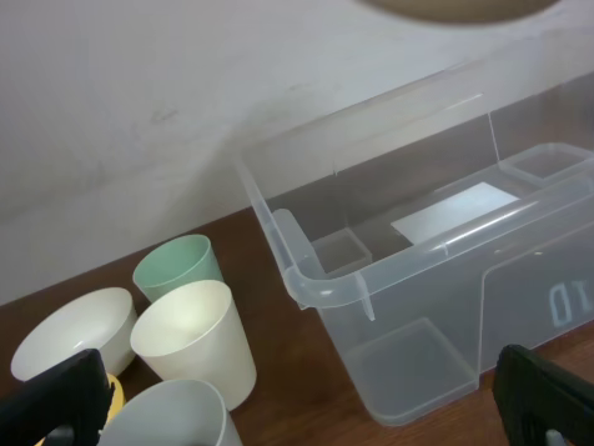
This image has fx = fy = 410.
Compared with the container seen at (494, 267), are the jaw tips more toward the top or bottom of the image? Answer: bottom
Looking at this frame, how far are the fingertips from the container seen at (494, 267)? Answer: 0.157 m
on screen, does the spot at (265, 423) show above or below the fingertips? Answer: below
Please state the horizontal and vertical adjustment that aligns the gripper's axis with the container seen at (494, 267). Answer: 0.101 m to the right; 0.042 m down
